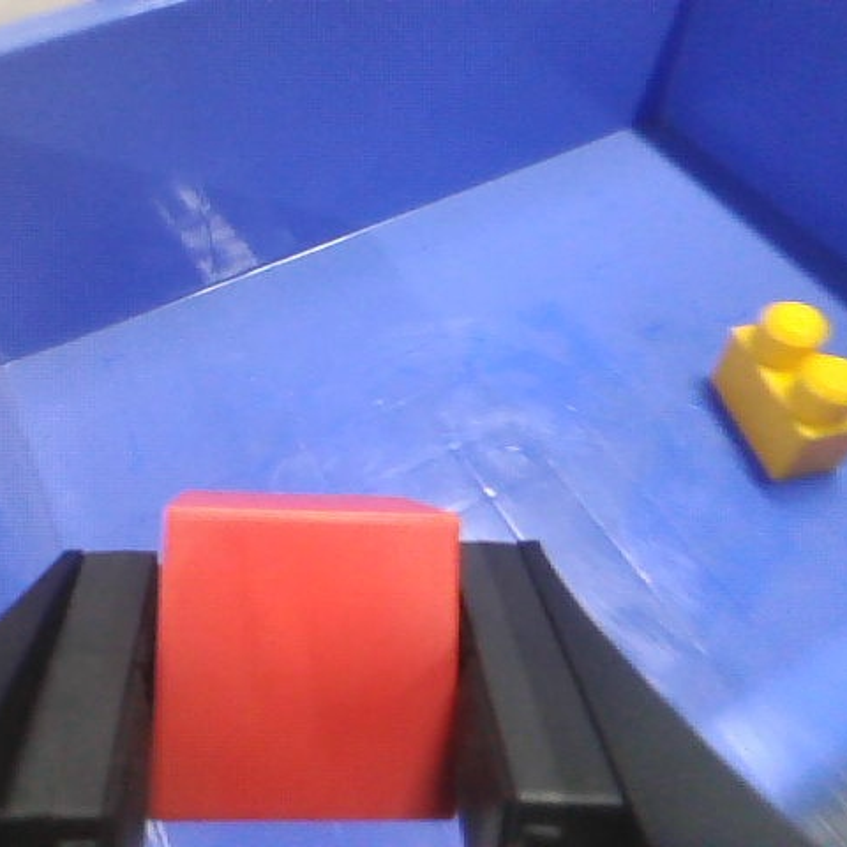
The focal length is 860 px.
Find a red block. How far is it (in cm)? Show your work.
Pixel: (307, 639)
Edges: (157, 655), (457, 662)
Span in the image = √((457 − 157)² + (662 − 655)²) = 300 px
Actual span ≈ 3.3 cm
Distance = focal length × actual span / span in the image = 860 × 3.3 / 300 = 9.5 cm
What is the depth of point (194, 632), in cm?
9.7
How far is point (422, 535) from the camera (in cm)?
9.8
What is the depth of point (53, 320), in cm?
44.7
